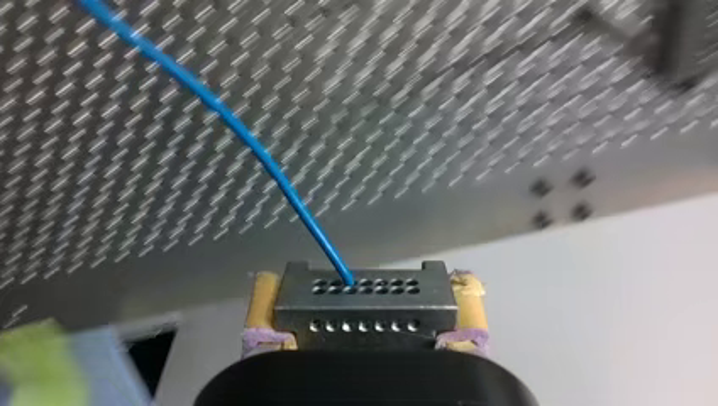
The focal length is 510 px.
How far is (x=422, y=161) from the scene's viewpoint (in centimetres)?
36.0

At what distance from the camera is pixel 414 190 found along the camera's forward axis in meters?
0.374

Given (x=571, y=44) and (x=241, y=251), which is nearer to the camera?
(x=571, y=44)

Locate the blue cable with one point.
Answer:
(258, 149)

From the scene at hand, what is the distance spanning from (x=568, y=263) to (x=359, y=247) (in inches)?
8.81

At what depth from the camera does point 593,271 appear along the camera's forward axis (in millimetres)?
505

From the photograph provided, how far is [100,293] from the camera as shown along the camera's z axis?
418 mm

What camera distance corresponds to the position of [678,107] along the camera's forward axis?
34.2 centimetres

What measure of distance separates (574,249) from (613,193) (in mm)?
118

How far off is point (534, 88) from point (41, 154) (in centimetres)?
32.9

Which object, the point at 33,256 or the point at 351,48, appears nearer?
the point at 351,48

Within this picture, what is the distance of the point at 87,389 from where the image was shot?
0.471 meters

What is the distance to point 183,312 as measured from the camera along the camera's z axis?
0.436m

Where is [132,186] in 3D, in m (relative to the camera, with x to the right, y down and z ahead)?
(-0.162, -0.022, 0.362)

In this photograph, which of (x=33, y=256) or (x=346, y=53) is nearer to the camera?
(x=346, y=53)

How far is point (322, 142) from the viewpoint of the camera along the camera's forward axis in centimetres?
34.9

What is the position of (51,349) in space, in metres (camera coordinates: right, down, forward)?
(-0.272, 0.116, 0.449)

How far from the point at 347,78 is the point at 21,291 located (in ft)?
1.039

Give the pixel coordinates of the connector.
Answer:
[351, 303]
